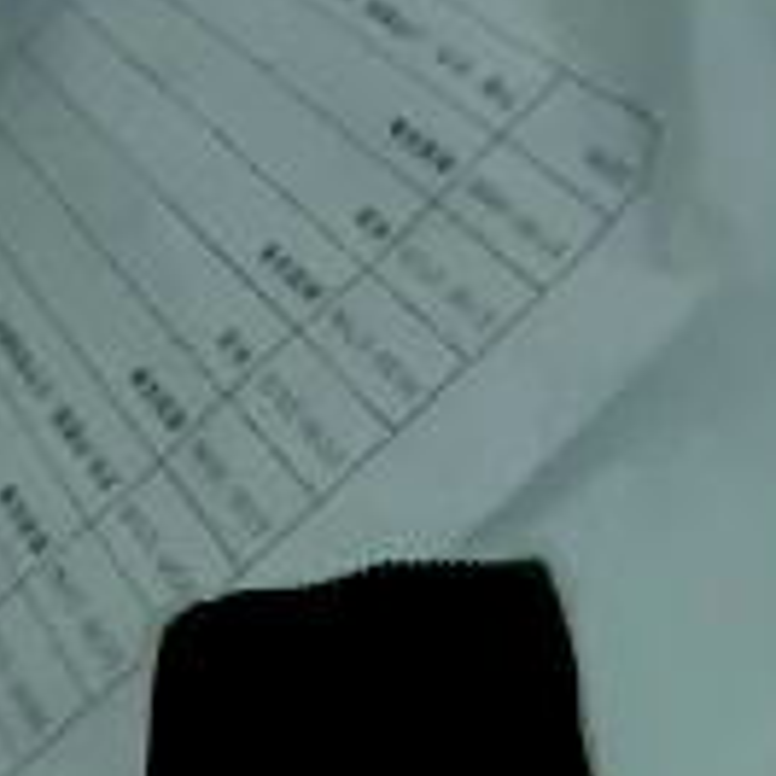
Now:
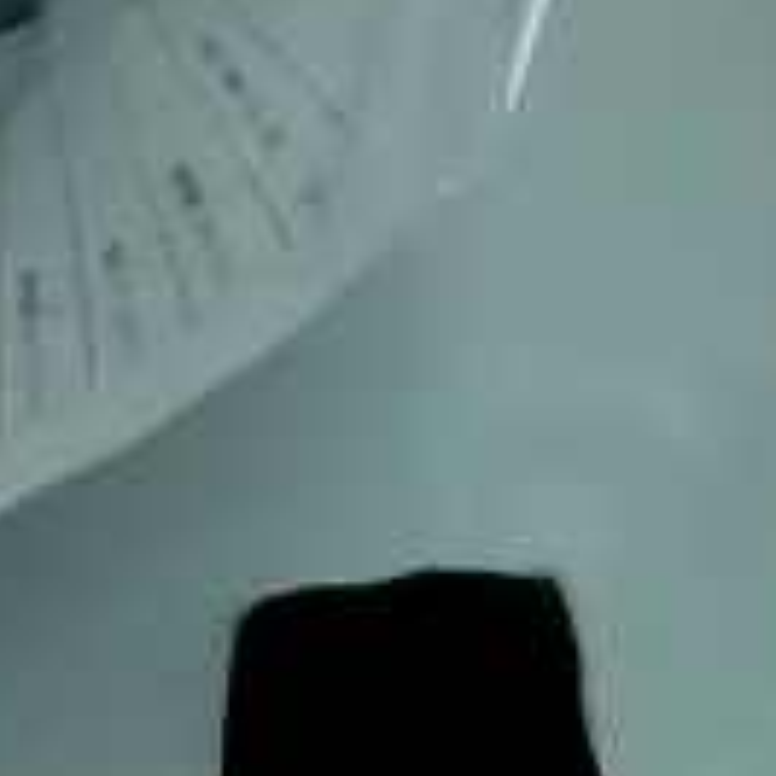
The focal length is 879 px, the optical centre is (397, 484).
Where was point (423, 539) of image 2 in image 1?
[459, 514]
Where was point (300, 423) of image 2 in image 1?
[319, 383]
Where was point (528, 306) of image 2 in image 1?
[572, 245]
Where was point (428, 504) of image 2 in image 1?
[483, 462]
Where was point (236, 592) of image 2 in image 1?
[252, 576]
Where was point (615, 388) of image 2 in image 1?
[673, 337]
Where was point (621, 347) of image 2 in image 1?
[678, 290]
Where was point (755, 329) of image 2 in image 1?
out of view
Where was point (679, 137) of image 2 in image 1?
[735, 53]
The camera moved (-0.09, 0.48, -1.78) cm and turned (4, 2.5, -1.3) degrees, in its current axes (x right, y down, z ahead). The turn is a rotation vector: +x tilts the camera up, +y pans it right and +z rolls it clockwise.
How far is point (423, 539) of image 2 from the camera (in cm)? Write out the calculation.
In image 1: (459, 514)
Lens distortion: small
With the camera's turn undone = (459, 514) rotated by (-4, -2.5, 1.3) degrees = (419, 577)
Parallax in y = 577 − 539 = 38 px
Pixels from centre = 577 − 484 = 93 px
Depth = (focal length × move down − pixels from centre × move ahead) / parallax = (879 × 0.48 − 93 × (-1.78)) / 38 = (421.92 − (-165.54)) / 38 = 587.46 / 38 = 15.5 cm
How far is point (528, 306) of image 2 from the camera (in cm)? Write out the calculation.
In image 1: (572, 245)
Lens distortion: small
With the camera's turn undone = (572, 245) rotated by (-4, -2.5, 1.3) degrees = (535, 315)
Parallax in y = 315 − 306 = 9 px, too small to triangulate
Depth by eye ≈ 17.7 cm
